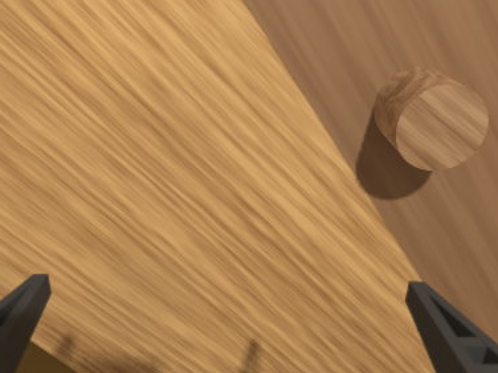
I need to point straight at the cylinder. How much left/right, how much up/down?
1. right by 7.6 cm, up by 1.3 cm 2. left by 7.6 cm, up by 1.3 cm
1
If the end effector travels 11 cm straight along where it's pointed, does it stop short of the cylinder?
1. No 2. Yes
1
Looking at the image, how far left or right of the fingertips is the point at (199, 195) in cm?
left by 1.4 cm
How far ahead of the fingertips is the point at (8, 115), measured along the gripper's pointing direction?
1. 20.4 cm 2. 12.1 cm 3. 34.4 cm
2
